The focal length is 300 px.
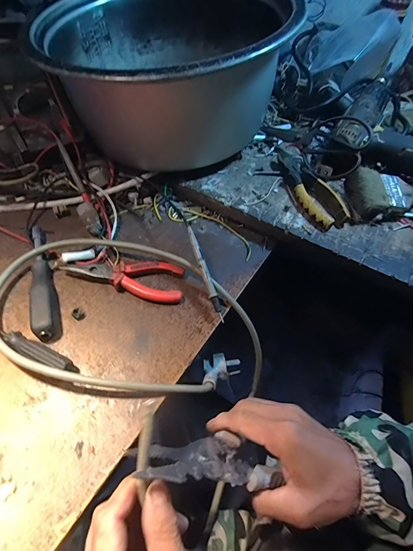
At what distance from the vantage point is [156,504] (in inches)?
8.50

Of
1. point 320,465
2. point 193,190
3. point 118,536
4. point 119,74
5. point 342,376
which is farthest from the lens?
point 342,376

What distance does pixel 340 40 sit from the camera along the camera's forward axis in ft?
1.724

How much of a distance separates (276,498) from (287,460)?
0.107 feet

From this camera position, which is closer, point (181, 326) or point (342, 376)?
point (181, 326)

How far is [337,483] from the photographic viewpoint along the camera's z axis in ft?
0.823

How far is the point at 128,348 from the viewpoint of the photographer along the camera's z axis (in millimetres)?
325

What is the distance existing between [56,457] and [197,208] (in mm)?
347

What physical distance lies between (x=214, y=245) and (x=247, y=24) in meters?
0.371

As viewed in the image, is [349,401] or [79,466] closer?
[79,466]

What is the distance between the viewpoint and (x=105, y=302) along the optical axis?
14.05 inches

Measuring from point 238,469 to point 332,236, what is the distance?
0.983ft

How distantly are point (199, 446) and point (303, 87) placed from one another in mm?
689

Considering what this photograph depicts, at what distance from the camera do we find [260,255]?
41.4 cm

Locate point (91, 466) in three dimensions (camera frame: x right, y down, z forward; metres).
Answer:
(-0.100, 0.166, 0.260)

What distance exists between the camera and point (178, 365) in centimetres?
31.9

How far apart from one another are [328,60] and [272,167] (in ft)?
0.763

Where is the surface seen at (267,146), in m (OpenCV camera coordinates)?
(0.107, -0.226, 0.523)

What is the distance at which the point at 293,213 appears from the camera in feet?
1.394

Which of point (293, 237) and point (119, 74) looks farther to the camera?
point (293, 237)

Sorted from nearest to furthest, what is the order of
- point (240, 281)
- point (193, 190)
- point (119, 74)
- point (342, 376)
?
point (119, 74)
point (240, 281)
point (193, 190)
point (342, 376)

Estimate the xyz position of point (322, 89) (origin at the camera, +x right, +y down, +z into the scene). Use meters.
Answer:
(0.209, -0.335, 0.537)

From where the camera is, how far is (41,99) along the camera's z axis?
46.6 centimetres
